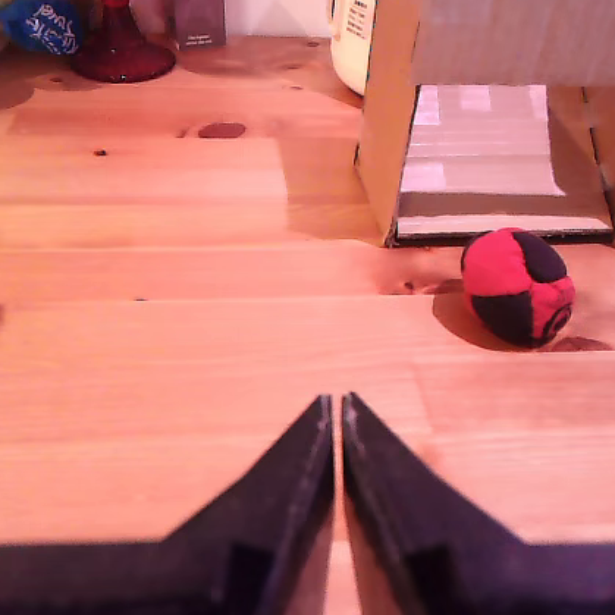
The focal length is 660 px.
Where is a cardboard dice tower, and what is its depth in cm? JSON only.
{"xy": [539, 56], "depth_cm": 33.0}
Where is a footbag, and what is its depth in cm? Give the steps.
Location: (518, 285)
Edge pixels: (472, 240), (561, 328)
Span in pixels = sqrt((561 - 472)**2 + (328 - 240)**2) = 125 px
Physical span ~ 6.1 cm
Distance = focal length * physical span / span in pixels = 660 * 6.1 / 125 = 32.2 cm
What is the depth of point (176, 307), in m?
0.346
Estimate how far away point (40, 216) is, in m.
0.407
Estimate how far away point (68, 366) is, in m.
0.311
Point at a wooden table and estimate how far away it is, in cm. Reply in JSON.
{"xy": [129, 351], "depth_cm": 32.0}
